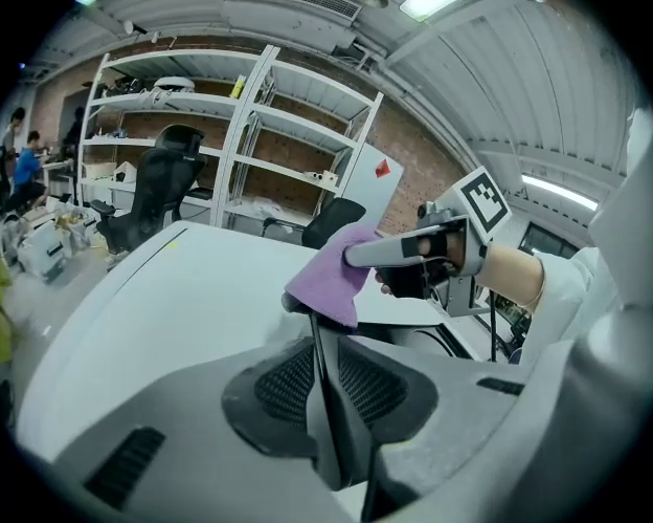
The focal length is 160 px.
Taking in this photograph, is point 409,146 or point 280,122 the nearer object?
point 280,122

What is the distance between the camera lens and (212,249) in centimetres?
32.1

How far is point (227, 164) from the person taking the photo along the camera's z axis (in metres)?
1.06

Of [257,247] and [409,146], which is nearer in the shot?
[257,247]

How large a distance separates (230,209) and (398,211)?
2477 mm

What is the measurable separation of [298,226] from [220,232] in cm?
97.9

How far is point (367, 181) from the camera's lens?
1.47 m

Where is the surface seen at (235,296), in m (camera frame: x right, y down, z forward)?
(-0.153, 0.059, 0.245)

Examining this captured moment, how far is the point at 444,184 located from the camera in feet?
8.11

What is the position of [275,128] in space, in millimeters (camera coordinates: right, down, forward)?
(-565, -1476, 1410)

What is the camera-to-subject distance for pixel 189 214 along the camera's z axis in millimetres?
1594

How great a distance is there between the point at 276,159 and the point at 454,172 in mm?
3262

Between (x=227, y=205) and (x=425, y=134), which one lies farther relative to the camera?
(x=425, y=134)

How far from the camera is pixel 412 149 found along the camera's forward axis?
2.01 meters

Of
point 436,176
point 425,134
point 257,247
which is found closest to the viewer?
point 257,247

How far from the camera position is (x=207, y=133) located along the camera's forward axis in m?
1.29

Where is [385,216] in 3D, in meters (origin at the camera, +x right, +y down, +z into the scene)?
(0.993, -0.758, 2.517)

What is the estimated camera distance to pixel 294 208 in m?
2.06

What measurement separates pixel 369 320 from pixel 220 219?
59.90 inches

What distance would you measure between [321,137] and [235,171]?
3.465 ft

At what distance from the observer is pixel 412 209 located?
8.445 feet

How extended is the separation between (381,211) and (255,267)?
5.435 feet

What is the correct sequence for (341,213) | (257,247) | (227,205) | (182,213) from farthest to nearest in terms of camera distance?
(182,213)
(227,205)
(341,213)
(257,247)
